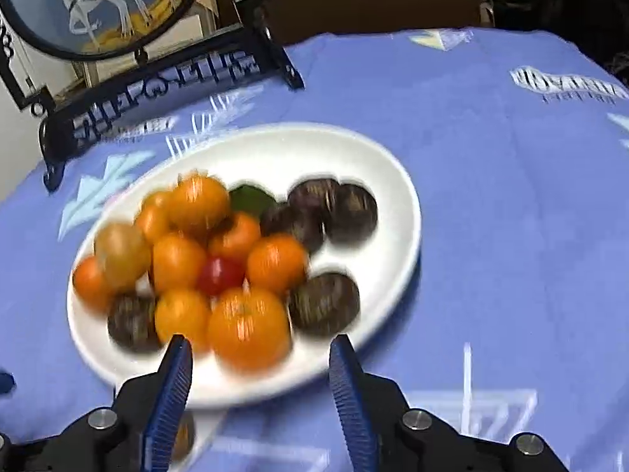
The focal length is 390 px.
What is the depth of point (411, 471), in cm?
6.6
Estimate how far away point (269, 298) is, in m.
0.210
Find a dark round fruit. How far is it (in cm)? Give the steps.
Location: (321, 305)
Opposite edges: (290, 315), (358, 295)
Span in the image = √((358 − 290)² + (315 − 295)²) = 71 px
True span ≈ 3.9 cm
Depth = focal length × true span / span in the image = 390 × 3.9 / 71 = 21.4 cm
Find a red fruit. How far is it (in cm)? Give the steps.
Location: (222, 273)
Opposite edges: (201, 269), (240, 285)
Span in the image = √((240 − 201)² + (285 − 269)²) = 42 px
True span ≈ 2.6 cm
Depth = focal length × true span / span in the image = 390 × 2.6 / 42 = 24.1 cm
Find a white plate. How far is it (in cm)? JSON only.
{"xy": [275, 158], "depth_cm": 34.6}
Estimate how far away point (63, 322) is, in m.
0.300
